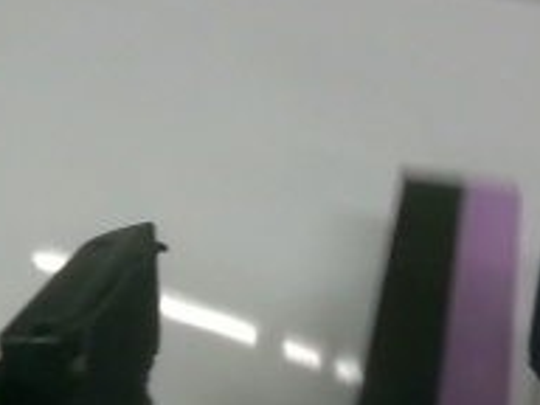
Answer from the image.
distance the spot at (7, 63) and the purple-and-black eraser seen at (445, 375)
[centimetres] Answer in JSON.
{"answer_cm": 22.7}
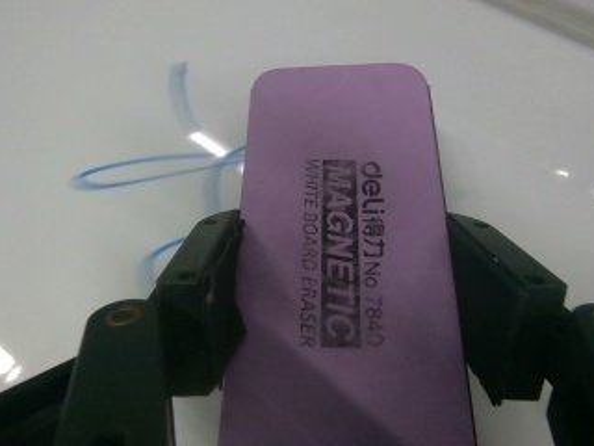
distance the purple rectangular foam eraser seen at (349, 259) and the spot at (346, 281)
[centimetres] Answer in JSON.
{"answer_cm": 0.5}
